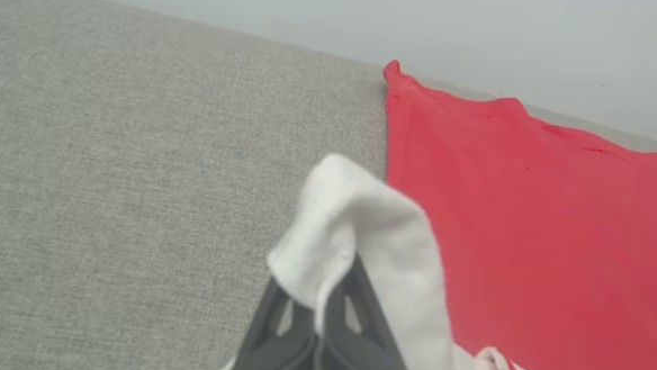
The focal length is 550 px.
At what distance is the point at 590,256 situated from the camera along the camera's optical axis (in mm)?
290

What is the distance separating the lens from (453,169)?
1.050 ft

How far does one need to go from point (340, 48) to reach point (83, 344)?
47.2cm

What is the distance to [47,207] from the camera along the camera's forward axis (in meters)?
0.220

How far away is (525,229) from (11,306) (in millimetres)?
240

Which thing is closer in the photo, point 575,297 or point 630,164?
point 575,297

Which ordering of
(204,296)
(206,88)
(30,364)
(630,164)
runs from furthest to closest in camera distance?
(630,164) > (206,88) > (204,296) > (30,364)

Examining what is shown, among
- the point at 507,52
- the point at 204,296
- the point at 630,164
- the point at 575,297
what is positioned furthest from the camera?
the point at 507,52

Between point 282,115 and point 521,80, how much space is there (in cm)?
39.8

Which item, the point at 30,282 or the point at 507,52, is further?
the point at 507,52

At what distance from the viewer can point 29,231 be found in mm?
209

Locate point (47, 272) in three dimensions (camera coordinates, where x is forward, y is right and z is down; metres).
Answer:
(0.197, -0.101, 0.032)

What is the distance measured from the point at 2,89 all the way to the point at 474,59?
0.469 m

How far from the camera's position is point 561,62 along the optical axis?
611mm

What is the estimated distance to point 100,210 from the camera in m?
0.225

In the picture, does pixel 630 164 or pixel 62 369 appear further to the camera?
pixel 630 164

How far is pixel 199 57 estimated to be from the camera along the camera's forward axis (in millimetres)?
355

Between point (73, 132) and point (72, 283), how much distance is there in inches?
3.61

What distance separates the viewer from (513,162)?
1.140ft

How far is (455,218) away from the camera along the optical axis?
28.2 centimetres

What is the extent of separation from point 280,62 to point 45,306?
240mm

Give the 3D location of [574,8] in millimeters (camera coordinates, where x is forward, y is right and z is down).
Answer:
(575, 254, -183)

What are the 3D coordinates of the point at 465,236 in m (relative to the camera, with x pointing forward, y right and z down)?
(0.273, 0.068, 0.026)
